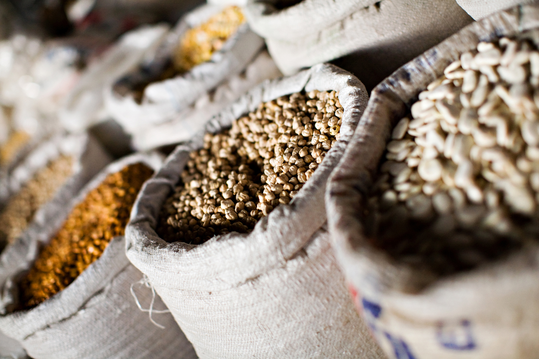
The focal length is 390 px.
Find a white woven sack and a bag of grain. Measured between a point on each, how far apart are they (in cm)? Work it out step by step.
White woven sack: at (188, 81), depth ≈ 57.7 cm
Bag of grain: at (185, 67), depth ≈ 68.5 cm
Difference across the image ≈ 5.9 cm
Depth difference = 68.5 - 57.7 = 10.8 cm
Straight-line distance = sqrt(difference across the image^2 + depth difference^2) = sqrt(5.9^2 + 10.8^2) = 12.3 cm
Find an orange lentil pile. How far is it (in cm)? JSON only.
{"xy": [84, 235], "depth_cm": 52.9}
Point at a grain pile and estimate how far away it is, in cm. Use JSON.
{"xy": [251, 167], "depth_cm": 46.1}
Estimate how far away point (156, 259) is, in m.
0.378
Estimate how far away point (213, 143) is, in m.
0.506
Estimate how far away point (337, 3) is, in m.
0.423
